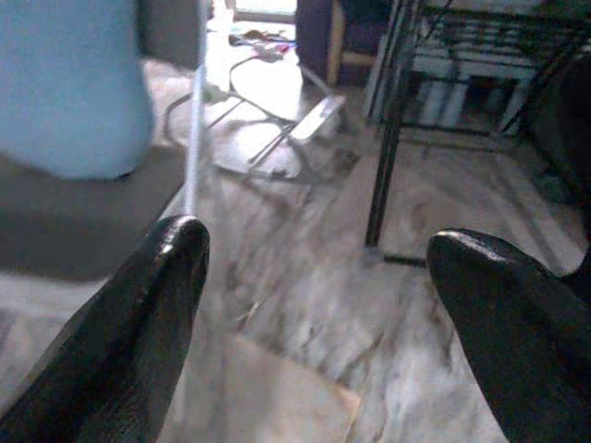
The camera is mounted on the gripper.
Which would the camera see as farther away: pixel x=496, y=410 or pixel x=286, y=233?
pixel x=286, y=233
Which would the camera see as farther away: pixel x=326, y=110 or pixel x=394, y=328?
pixel x=326, y=110
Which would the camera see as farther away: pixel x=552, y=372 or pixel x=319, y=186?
pixel x=319, y=186
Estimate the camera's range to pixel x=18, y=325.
0.825 m
